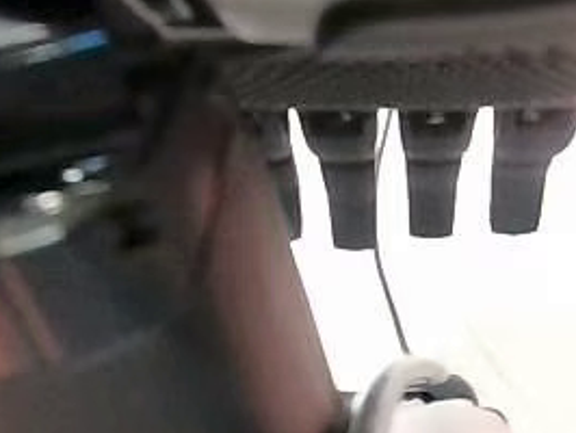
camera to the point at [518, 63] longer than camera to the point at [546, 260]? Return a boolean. False
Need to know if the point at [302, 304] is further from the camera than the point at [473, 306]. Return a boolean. False
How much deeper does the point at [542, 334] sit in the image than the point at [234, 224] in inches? The offset in depth of the point at [542, 334] relative to the point at [234, 224] is 14.9 inches.
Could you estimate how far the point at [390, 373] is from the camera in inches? The point at [390, 373] appears at a camera distance of 4.2 inches.
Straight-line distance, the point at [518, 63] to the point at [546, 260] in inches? The straight-line distance between the point at [518, 63] and the point at [546, 260] is 17.1 inches.
